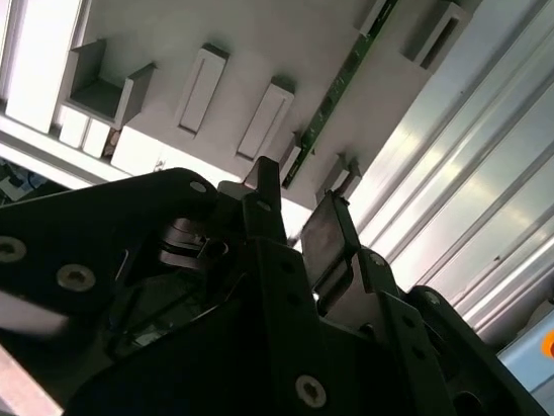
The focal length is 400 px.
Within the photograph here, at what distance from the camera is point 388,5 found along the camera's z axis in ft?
0.715

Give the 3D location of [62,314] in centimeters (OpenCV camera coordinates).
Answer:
(-3.3, 1.6, 6.0)

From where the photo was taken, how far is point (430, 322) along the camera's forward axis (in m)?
0.112

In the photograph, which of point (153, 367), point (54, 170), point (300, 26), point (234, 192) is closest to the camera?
point (153, 367)

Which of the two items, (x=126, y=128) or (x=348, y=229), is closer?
(x=348, y=229)

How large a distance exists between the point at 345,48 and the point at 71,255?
224mm

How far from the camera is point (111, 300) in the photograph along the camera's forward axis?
0.068 metres

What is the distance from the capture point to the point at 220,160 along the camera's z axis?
28.9cm

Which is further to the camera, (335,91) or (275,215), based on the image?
(335,91)

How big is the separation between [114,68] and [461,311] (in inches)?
13.65

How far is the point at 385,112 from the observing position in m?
0.270

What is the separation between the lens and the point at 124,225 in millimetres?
85

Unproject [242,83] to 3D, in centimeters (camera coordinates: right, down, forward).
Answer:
(-2.3, -8.1, 26.1)

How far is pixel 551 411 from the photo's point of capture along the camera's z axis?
1.235 ft

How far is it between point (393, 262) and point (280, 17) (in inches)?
8.32

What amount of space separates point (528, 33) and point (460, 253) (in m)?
0.167

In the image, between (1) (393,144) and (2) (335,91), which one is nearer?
(2) (335,91)

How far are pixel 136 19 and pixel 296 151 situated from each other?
0.418 ft

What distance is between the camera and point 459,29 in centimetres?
22.3

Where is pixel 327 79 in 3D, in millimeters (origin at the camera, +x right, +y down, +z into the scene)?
(32, -82, 260)

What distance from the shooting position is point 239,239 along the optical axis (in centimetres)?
11.2

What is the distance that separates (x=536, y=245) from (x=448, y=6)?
0.697 feet

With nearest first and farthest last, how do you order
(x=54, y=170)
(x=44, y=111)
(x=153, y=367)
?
(x=153, y=367) → (x=44, y=111) → (x=54, y=170)
